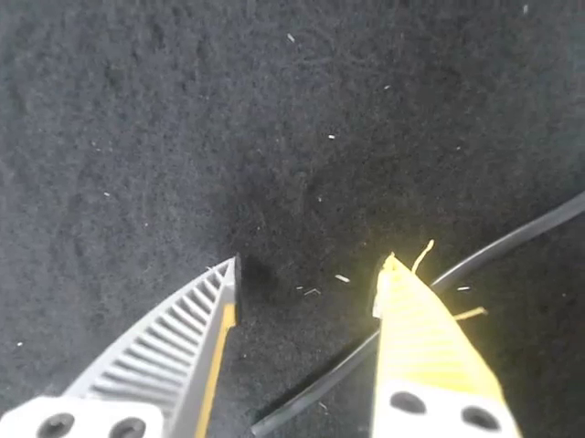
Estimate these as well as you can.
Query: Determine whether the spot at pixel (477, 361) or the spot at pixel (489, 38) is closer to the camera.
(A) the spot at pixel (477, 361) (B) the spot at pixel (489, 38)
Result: A
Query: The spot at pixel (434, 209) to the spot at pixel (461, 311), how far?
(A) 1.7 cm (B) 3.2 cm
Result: B
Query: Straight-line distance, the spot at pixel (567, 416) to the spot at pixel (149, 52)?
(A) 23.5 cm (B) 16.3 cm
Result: B
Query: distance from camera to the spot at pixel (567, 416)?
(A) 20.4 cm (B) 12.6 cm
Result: B
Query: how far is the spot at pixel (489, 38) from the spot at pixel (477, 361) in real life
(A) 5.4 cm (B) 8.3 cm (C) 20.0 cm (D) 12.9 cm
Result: B
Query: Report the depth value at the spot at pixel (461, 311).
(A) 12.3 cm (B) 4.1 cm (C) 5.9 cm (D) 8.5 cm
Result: A
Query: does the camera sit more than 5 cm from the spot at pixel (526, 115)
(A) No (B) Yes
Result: B
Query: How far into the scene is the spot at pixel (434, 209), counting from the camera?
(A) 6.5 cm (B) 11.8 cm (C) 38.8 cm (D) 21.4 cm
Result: B
